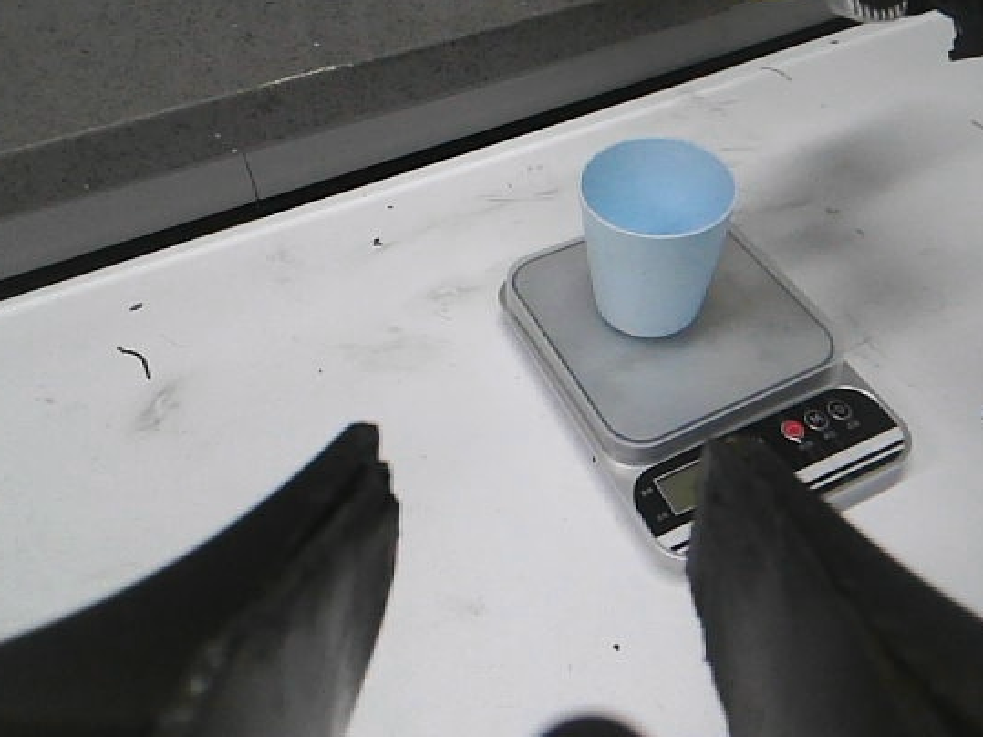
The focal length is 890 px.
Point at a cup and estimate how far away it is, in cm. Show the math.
Position in the image: (657, 196)
Endpoints: (657, 139), (657, 336)
Size in the image = 336 - 139 = 197 px
Actual size ≈ 9.9 cm
Distance = focal length × actual size / size in the image = 890 × 9.9 / 197 = 44.7 cm
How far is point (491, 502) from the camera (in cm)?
43.8
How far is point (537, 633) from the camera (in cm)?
39.2
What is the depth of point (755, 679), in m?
0.100
